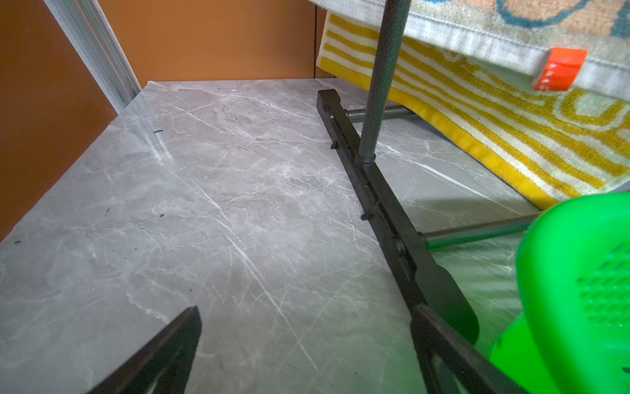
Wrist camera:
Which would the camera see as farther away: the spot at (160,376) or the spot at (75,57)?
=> spot at (75,57)
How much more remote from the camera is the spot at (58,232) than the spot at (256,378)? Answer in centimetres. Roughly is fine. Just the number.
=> 6
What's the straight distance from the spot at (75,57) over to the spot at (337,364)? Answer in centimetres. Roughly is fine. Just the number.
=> 49
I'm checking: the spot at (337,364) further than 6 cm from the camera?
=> yes
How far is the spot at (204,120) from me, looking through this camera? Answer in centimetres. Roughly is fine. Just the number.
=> 32
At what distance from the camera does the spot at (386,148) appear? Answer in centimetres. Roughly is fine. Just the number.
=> 28
